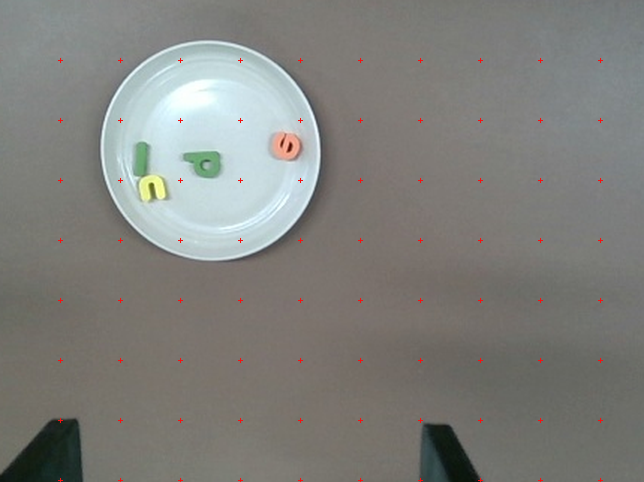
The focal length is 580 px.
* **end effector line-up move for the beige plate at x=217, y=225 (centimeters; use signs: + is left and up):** 6, 1
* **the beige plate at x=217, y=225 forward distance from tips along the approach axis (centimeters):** 40
